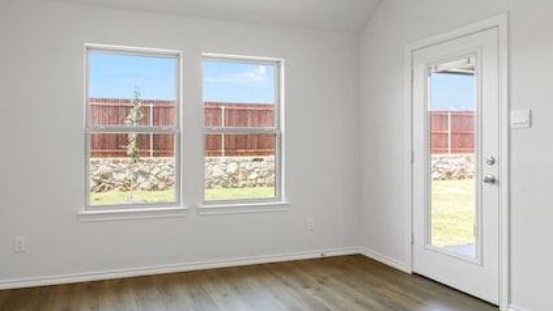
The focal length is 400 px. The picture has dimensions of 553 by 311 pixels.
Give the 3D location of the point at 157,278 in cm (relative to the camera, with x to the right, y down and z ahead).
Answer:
(-110, 113, 355)

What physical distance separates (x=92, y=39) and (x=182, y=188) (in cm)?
159

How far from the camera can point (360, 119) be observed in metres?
4.75

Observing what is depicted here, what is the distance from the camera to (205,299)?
121 inches

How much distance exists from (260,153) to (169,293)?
180 cm

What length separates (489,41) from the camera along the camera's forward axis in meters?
3.28

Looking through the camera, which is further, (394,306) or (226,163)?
(226,163)

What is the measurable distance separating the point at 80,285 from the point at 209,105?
2.09 meters

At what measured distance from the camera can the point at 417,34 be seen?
396 centimetres

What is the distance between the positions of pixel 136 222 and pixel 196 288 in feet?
2.86

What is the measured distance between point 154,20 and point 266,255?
2.59 metres

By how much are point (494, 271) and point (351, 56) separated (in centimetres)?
263

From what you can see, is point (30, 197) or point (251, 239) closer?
point (30, 197)

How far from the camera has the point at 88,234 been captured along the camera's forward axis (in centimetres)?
345

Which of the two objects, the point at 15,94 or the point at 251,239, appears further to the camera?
the point at 251,239

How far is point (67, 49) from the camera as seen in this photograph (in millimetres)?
3403

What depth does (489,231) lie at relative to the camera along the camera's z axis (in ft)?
10.6

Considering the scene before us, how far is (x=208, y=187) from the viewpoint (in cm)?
409

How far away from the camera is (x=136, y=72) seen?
3.79 m

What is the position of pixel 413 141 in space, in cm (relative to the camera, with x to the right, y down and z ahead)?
(126, -12, 399)

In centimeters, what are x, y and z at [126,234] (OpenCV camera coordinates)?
(-141, 74, 360)
